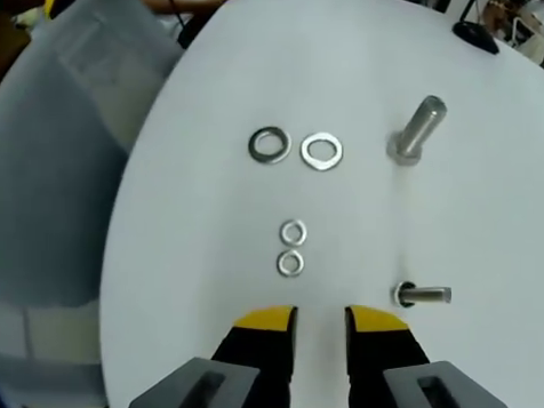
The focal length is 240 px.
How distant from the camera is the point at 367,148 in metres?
0.190

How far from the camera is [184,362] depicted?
0.486ft

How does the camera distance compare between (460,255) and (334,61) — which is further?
(334,61)

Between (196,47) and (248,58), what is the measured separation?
0.091m

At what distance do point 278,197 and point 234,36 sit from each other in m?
0.239

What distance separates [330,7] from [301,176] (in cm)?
30.8

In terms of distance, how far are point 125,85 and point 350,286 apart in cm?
31.0

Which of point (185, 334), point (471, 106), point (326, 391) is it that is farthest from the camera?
point (471, 106)

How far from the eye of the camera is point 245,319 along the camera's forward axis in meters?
0.091

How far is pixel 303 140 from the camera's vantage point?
197 millimetres

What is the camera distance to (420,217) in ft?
0.543

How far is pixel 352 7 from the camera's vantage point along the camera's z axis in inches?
11.02

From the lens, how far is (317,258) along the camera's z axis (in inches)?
6.49

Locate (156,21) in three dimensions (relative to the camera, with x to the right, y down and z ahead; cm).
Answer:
(-17.2, -24.1, 23.1)

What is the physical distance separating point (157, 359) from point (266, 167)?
0.599 feet

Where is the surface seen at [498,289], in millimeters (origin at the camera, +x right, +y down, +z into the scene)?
(196, 80, 134)

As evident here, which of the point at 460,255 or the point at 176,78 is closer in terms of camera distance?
the point at 460,255

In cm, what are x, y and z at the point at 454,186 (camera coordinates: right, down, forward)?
(15.9, -1.5, 17.0)

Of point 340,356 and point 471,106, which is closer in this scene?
point 340,356

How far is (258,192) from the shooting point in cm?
18.6

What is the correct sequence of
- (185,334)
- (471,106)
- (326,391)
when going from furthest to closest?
(471,106) > (185,334) > (326,391)

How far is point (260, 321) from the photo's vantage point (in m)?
0.089

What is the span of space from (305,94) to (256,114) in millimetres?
52
